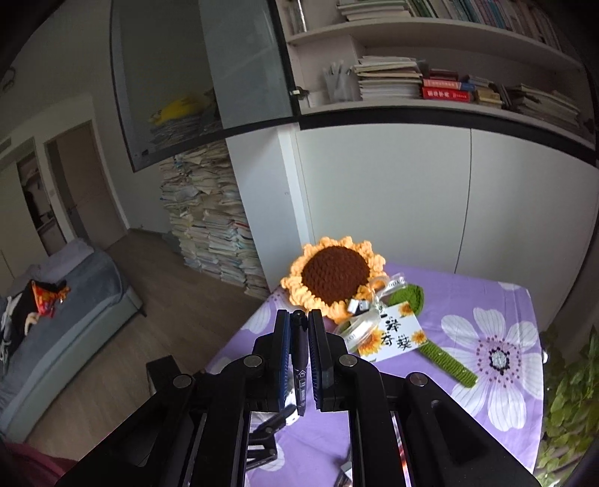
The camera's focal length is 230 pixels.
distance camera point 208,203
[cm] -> about 115.4 centimeters
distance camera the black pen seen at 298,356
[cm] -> about 11.8 centimeters
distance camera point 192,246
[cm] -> about 149.2 centimeters
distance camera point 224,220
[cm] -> about 114.2 centimeters
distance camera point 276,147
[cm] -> about 64.8 centimeters
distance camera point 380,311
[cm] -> about 36.3 centimeters
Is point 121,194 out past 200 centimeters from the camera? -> yes
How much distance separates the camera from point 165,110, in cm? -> about 32.5 centimeters
